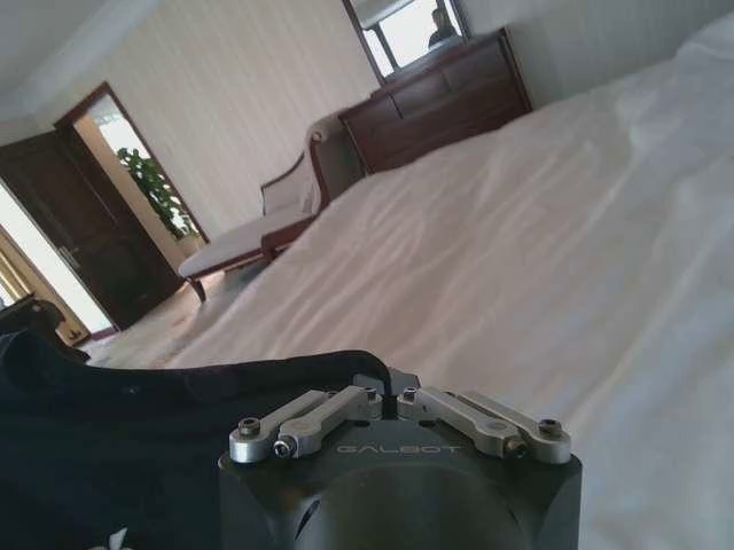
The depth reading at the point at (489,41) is 8.4 feet.
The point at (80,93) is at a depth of 13.5 feet.
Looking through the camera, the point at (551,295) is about 1.6 feet away.
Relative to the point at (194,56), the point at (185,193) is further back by 2.4 feet.
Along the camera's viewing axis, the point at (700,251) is 1.4 feet out.
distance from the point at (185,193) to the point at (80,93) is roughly 4.2 feet
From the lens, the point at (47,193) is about 13.7 feet away.
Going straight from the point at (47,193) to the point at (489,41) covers 13.3 feet.
